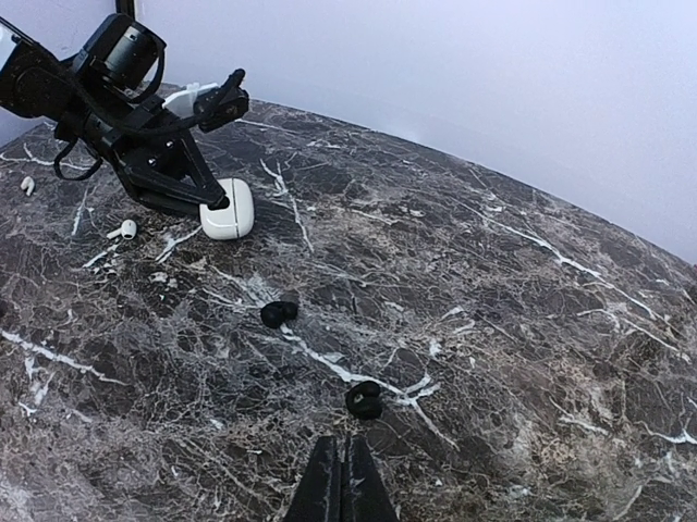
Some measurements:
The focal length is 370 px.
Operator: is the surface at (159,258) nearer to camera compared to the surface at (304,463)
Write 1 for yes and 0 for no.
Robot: 0
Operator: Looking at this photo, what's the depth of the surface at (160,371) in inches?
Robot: 8.8
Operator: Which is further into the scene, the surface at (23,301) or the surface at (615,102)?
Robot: surface at (615,102)
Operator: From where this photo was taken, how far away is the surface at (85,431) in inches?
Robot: 7.2
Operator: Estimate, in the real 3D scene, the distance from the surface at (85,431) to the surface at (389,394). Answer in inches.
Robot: 7.9
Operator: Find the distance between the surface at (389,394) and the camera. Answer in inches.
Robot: 9.2
